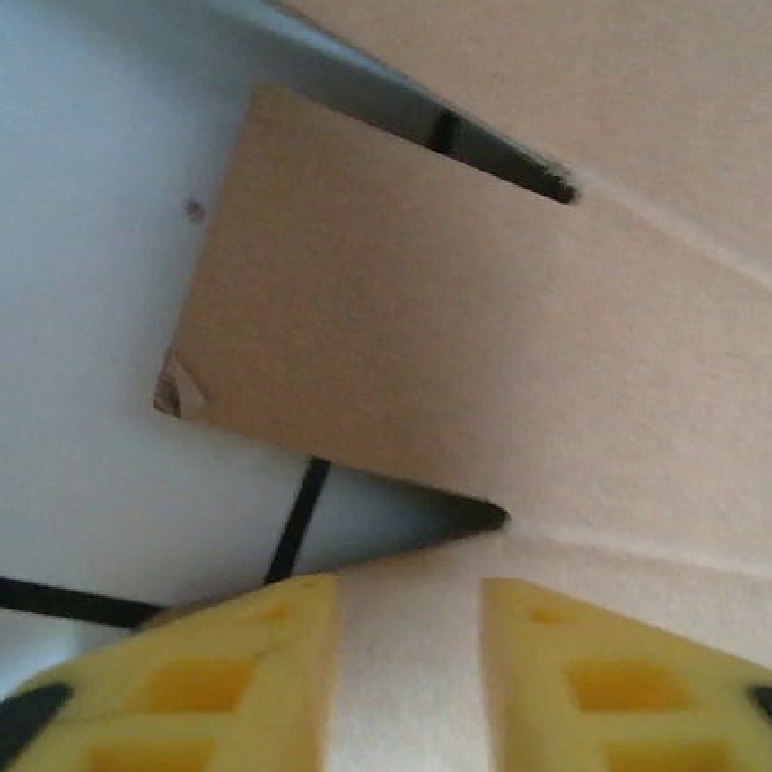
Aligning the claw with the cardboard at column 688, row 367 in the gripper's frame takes 6.1 cm right and 0.2 cm up.
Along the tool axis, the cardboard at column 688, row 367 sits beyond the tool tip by 6.7 cm.
